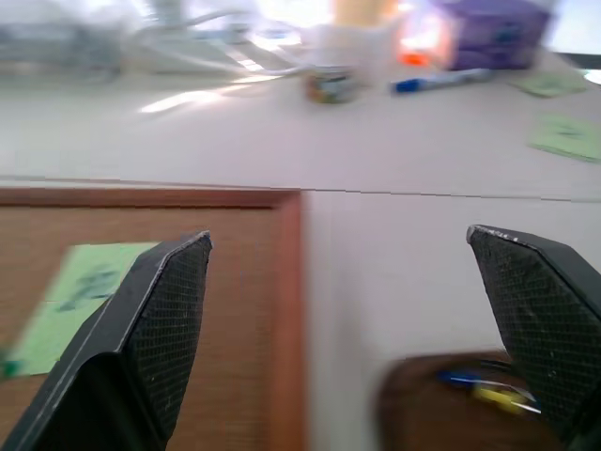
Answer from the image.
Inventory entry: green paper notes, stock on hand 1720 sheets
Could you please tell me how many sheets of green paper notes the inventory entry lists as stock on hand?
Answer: The entry lists 1720 sheets on hand.
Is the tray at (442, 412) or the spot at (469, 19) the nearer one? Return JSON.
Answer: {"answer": "tray at (442, 412)"}
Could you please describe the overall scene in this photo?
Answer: Two dark gripper fingers reach in over a pale work surface, with a brown, wood-edged board or tray on the left and a dark brown container holding a few small items at the lower right. Green paper notes lie on the board and on the surface, and a blue and white marker, a small can-like object and a purple box sit towards the bright background. Much of the scene is blurry.
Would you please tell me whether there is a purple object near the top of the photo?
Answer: Yes, there is a purple box-like object near the top right.
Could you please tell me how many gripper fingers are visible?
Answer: Two gripper fingers are visible.
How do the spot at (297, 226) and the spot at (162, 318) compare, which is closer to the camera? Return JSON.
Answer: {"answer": "spot at (162, 318)"}
